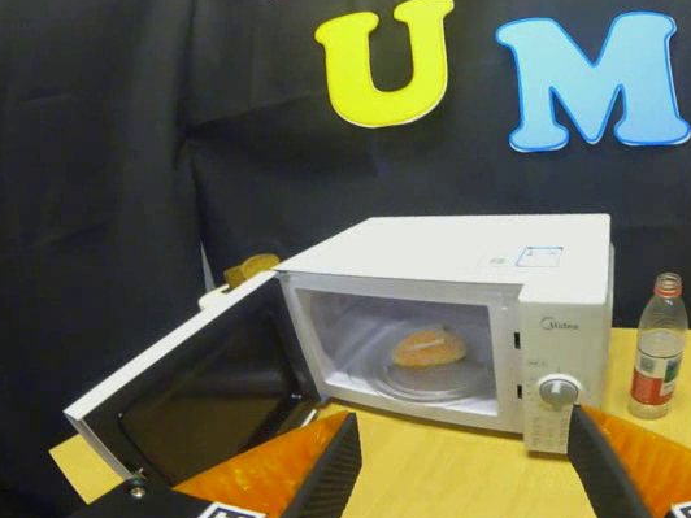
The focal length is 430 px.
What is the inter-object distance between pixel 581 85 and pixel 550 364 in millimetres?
564

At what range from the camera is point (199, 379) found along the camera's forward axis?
1.359 ft

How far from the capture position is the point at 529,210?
70.2 cm

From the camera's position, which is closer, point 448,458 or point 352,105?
point 448,458

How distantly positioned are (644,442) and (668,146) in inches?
26.67

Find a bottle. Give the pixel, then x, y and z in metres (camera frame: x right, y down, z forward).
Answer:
(660,365), at (0.347, 0.147, 0.357)

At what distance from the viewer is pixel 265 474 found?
0.106 metres

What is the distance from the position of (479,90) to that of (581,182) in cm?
27.6

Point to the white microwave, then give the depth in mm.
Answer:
(456, 268), 429 mm

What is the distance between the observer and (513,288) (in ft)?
1.193

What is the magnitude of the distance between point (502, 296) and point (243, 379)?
32.4 cm

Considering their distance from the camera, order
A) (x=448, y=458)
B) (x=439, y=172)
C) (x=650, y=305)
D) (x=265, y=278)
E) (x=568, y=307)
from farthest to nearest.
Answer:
(x=439, y=172) > (x=265, y=278) > (x=448, y=458) > (x=650, y=305) > (x=568, y=307)

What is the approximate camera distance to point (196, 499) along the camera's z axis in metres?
0.082

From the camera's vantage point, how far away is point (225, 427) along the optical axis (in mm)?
440

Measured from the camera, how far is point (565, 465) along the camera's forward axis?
1.223 feet

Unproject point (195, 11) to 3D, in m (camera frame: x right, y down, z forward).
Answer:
(-0.522, -0.816, 0.992)

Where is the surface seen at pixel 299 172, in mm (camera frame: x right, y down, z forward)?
(-117, -231, 973)

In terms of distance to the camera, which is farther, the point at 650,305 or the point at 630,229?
the point at 630,229

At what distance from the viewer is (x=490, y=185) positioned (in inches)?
28.83
